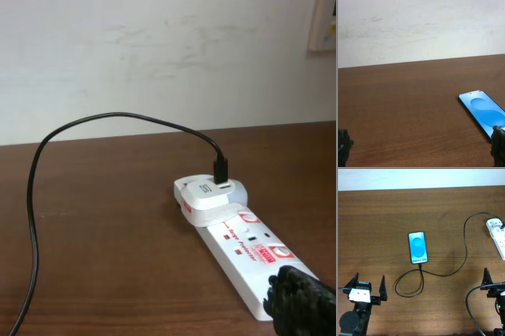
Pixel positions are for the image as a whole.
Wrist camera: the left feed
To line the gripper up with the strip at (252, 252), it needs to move 4.4 inches to the right.
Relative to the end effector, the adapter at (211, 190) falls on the right.
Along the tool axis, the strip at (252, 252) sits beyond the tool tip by 6.2 inches.
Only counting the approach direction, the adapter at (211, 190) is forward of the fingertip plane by 8.4 inches.
